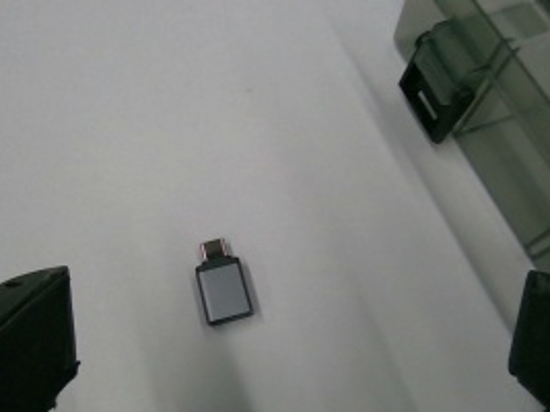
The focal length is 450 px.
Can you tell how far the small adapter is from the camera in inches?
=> approx. 5.4 inches
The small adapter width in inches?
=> approx. 0.5 inches
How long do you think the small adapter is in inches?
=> approx. 1.1 inches
